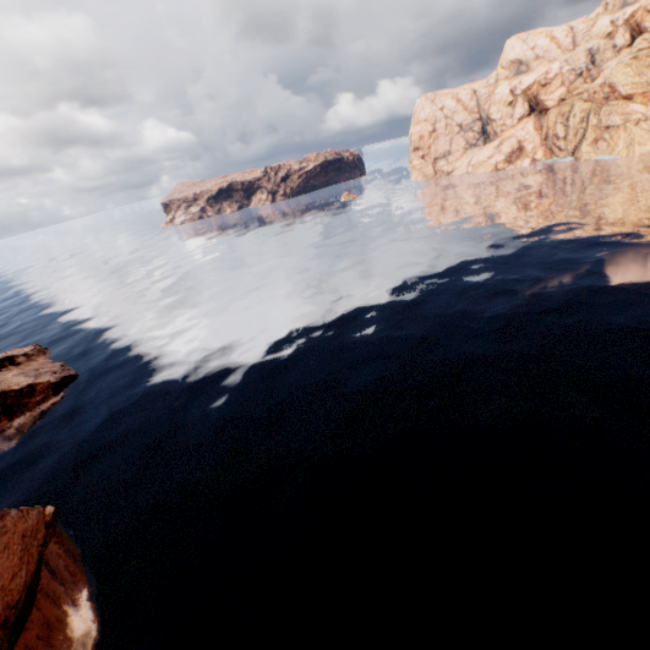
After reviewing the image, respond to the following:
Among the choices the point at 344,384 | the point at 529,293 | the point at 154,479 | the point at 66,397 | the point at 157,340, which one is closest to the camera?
the point at 154,479

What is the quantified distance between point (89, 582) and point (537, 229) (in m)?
75.3

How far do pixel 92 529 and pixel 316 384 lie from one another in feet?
72.6

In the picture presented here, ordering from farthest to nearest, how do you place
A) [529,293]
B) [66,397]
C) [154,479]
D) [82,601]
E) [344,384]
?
[66,397] → [529,293] → [344,384] → [154,479] → [82,601]

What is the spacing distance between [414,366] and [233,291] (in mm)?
46738

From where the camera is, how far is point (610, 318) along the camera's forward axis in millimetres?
39318

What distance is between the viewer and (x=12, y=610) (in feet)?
84.4

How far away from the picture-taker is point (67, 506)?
35779 mm

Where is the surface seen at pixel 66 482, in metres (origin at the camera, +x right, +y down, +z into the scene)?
(-23.98, 14.68, 38.63)

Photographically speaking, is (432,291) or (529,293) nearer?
(529,293)

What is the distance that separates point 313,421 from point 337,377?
6.80 meters

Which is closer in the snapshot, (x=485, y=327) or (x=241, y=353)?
(x=485, y=327)

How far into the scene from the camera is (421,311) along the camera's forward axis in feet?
168

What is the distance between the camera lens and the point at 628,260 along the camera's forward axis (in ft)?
162

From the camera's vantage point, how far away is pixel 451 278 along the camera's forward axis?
58.1m

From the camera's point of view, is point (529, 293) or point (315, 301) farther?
point (315, 301)

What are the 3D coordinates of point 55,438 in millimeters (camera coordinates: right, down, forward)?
(-29777, 12586, 45936)

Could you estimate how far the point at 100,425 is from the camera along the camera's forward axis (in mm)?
46022

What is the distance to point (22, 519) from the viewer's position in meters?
27.3

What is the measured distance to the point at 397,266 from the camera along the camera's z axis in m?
68.2

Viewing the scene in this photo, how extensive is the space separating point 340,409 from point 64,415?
35531 millimetres

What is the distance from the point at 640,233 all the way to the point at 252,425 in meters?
61.8

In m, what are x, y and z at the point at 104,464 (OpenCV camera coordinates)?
(-21.11, 13.39, 39.60)
